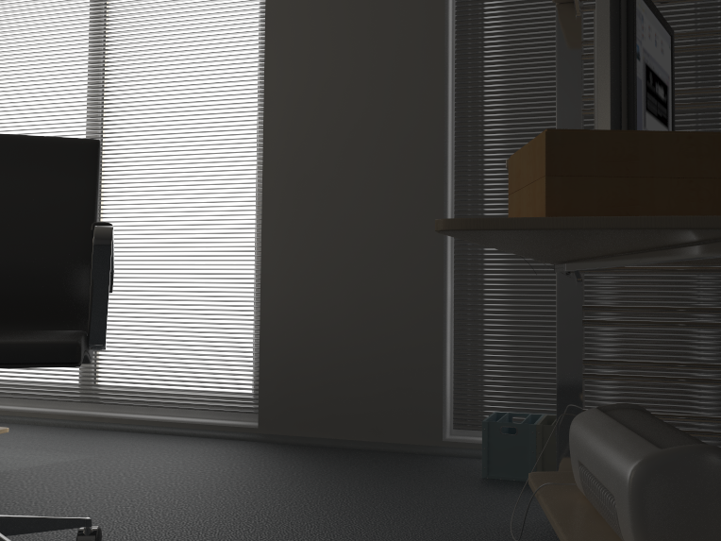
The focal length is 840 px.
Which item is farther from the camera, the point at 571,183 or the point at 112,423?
the point at 112,423

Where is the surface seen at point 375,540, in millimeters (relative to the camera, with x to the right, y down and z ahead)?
(38, 692, 2171)

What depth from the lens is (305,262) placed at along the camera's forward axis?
352cm

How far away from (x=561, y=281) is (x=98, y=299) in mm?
1233

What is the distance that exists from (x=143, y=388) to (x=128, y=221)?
30.3 inches

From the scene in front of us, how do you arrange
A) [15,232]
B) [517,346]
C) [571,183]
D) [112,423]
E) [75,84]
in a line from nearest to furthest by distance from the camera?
[571,183], [15,232], [517,346], [112,423], [75,84]

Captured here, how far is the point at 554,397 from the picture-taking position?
3.23 meters

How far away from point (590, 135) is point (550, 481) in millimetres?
805

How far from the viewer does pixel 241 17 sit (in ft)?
12.6

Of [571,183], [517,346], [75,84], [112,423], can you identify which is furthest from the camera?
[75,84]

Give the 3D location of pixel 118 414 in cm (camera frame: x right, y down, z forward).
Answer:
(-112, 67, 393)

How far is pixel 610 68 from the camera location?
1.67 m

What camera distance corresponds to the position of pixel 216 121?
3.88 m

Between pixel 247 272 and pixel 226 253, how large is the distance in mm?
141

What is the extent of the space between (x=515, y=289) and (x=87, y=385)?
2037 millimetres

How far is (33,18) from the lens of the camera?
4.13 metres

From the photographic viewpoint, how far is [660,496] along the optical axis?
1094mm

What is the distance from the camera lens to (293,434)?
138 inches

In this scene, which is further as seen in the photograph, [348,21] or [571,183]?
[348,21]

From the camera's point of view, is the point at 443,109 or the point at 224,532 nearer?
the point at 224,532

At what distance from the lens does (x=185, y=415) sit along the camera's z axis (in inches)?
151

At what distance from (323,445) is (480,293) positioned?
2.92 ft

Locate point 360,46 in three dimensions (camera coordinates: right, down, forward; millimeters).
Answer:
(-2, -932, 3459)
